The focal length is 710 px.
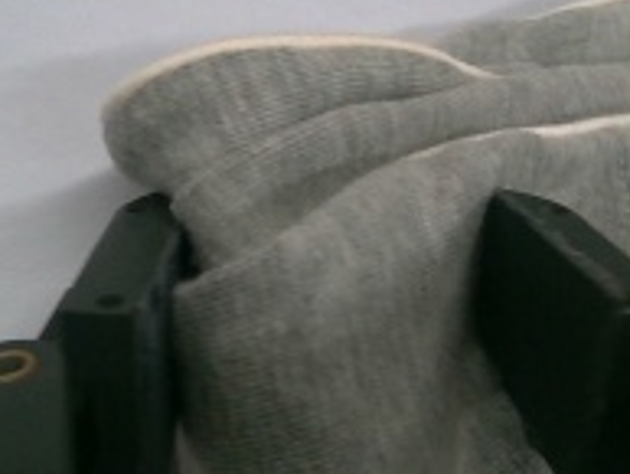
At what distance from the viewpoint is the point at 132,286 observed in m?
0.069

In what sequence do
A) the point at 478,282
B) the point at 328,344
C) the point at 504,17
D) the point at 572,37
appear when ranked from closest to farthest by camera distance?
the point at 328,344 → the point at 478,282 → the point at 572,37 → the point at 504,17

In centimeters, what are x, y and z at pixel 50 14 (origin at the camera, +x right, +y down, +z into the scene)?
(-4.6, -3.8, 11.9)

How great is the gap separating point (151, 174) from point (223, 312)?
0.084 ft

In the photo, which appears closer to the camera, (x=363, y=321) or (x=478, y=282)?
(x=363, y=321)

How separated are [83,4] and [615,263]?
0.096 meters

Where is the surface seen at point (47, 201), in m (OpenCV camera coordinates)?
(-0.041, -0.006, 0.107)

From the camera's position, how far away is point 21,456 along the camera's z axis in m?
0.053

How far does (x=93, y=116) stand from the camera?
11.5 cm

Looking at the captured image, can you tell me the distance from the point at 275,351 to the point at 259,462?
11mm

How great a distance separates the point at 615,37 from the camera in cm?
14.8

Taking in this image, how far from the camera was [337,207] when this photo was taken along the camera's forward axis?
79 mm

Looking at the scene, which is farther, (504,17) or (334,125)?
(504,17)

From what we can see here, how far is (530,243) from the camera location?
0.085 meters

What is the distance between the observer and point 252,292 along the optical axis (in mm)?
69

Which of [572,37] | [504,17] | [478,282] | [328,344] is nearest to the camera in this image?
[328,344]

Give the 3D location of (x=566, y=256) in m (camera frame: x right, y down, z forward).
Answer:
(0.027, 0.002, 0.079)

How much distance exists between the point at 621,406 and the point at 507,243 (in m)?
0.024

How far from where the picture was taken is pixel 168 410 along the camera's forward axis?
0.073 metres

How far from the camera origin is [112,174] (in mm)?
113

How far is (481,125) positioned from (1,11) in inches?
3.16

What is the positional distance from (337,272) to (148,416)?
2.3cm

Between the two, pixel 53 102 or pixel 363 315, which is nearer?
pixel 363 315
